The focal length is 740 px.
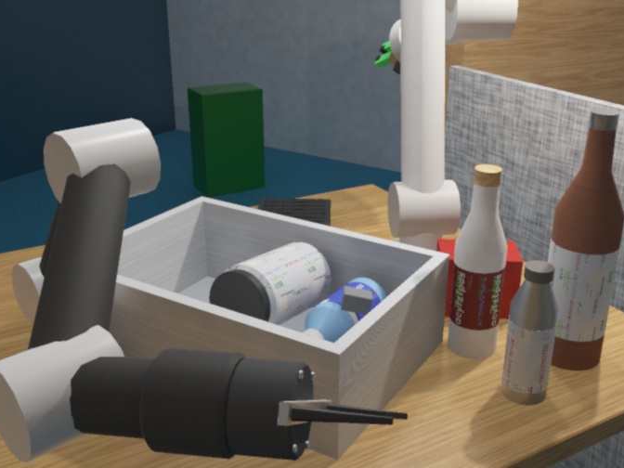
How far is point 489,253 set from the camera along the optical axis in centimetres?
82.6

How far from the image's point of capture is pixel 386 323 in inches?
29.48

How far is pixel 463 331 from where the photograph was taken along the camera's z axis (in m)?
0.87

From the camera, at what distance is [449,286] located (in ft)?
3.14

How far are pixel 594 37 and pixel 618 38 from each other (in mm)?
104

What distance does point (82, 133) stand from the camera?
1.966 ft

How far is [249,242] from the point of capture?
1020 mm

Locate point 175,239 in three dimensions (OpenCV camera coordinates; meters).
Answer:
(-0.184, 0.007, 1.009)

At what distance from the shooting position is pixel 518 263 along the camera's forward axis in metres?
0.94

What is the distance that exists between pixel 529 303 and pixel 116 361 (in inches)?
17.66

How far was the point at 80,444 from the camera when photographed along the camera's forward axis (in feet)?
2.44

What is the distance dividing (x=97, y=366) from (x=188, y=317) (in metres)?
0.29

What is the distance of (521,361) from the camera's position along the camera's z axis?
77.6cm

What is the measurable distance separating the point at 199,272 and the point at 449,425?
1.495 feet

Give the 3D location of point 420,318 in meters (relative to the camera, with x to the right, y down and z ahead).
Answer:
(0.123, 0.095, 0.830)

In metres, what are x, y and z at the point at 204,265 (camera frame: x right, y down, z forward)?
(-0.155, 0.045, 1.075)

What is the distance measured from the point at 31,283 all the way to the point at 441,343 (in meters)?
0.48

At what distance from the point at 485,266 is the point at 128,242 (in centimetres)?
44.0
